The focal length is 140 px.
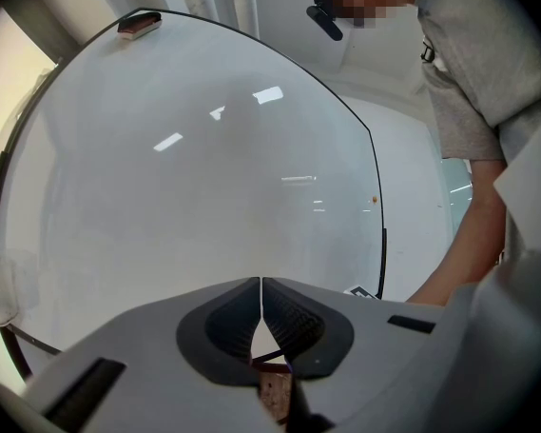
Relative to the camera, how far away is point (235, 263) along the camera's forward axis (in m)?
0.219

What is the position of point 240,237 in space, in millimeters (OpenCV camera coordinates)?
(-49, 34, 226)

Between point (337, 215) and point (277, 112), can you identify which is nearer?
point (277, 112)

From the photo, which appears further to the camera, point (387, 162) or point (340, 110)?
point (387, 162)

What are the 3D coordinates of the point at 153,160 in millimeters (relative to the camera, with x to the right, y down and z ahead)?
(-167, -78, 160)

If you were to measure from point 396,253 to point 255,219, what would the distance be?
1.235 meters

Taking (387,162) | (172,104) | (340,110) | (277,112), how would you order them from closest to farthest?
1. (172,104)
2. (277,112)
3. (340,110)
4. (387,162)

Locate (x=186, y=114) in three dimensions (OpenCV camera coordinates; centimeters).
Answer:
(-14.0, -16.8, 18.4)

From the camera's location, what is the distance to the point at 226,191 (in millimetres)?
218

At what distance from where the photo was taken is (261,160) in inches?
10.11

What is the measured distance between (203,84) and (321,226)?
40.4 centimetres

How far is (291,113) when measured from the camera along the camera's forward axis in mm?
315

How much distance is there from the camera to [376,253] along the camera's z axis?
1.760 feet

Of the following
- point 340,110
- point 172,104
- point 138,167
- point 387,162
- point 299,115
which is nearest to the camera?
point 138,167

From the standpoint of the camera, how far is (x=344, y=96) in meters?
1.158

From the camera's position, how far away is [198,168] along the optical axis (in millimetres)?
195

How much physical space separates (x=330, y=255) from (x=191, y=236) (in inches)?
12.56

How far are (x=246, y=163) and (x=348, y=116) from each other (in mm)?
614

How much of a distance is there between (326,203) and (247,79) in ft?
1.194

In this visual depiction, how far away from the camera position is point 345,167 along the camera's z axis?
0.432m

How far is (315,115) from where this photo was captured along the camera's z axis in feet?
1.219
